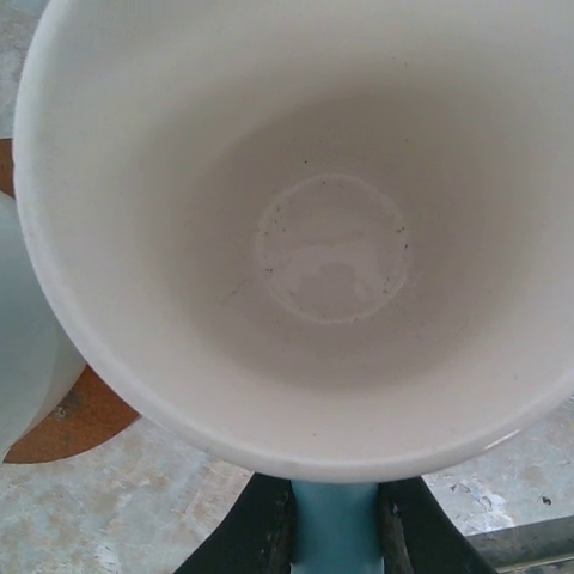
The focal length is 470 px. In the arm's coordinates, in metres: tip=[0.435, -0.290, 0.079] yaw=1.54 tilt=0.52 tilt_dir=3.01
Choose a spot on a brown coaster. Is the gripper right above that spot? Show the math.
Brown coaster: pixel (91, 415)
Where the gripper would land: (334, 450)
Gap right in the picture ~ -0.078 m
Gap up in the picture ~ -0.007 m (measured in the arm's xy plane; from this camera angle, the point appears above the landing spot)
Picture right, in the arm's axes = (cos(yaw), sin(yaw)) = (cos(1.54), sin(1.54)) = (0.031, 1.000)
Picture up, in the arm's axes = (-sin(yaw), cos(yaw)) = (-1.000, 0.031)
Move = gap right * picture right + gap up * picture up = -0.078 * (0.031, 1.000) + (-0.007) * (-1.000, 0.031) = (0.005, -0.078) m
New position = tip + move = (0.435, -0.290) + (0.005, -0.078) = (0.440, -0.368) m
Length of the move = sqrt(0.005**2 + (-0.078)**2) = 0.078 m
Lined up (within 0.02 m)? 0.078 >= 0.02, so no
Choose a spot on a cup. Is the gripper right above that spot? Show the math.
Cup: pixel (343, 236)
Where the gripper would land: (334, 450)
Gap right in the picture ~ 0.006 m
Gap up in the picture ~ 0.050 m
Picture right, in the arm's axes = (cos(yaw), sin(yaw)) = (cos(1.54), sin(1.54)) = (0.031, 1.000)
Picture up, in the arm's axes = (-sin(yaw), cos(yaw)) = (-1.000, 0.031)
Move = gap right * picture right + gap up * picture up = 0.006 * (0.031, 1.000) + 0.050 * (-1.000, 0.031) = (-0.050, 0.008) m
New position = tip + move = (0.435, -0.290) + (-0.050, 0.008) = (0.385, -0.282) m
Length of the move = sqrt((-0.050)**2 + 0.008**2) = 0.051 m
Lined up (within 0.02 m)? 0.051 >= 0.02, so no
